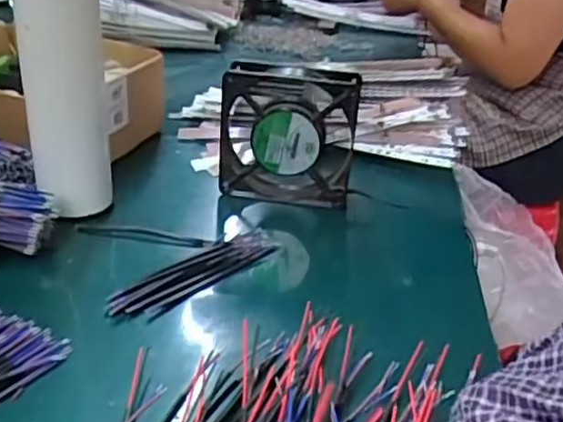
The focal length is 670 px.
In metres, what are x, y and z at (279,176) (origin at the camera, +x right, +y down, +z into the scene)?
(-0.002, -0.031, 0.626)

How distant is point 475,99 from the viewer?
1164mm

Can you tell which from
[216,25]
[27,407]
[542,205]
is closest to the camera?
[27,407]

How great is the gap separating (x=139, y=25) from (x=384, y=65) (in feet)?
1.331

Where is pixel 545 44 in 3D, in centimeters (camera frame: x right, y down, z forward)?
(41.9, -26.5, 109.6)

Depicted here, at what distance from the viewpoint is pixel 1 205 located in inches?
19.46

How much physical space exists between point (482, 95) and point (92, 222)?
0.827 meters

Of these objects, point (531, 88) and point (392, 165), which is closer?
point (392, 165)

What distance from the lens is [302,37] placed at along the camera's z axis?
1.192m

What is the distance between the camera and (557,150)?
1.147 metres

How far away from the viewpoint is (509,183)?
1.160m

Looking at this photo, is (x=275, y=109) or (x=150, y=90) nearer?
(x=275, y=109)

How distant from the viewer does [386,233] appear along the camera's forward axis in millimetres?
604

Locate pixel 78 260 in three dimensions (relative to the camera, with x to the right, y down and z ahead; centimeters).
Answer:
(-15.7, 3.8, 51.5)

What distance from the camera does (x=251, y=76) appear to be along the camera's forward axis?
58.0 centimetres

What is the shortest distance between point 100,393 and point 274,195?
0.285m

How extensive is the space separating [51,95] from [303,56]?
638 millimetres

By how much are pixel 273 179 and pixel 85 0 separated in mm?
230

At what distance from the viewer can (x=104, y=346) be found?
0.432m

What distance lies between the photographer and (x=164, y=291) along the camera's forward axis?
0.480m

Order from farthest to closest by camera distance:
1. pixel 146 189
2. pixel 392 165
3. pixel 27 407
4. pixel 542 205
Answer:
pixel 542 205 > pixel 392 165 > pixel 146 189 > pixel 27 407

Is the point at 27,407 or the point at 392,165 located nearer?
the point at 27,407

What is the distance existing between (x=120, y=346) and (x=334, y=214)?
261 mm
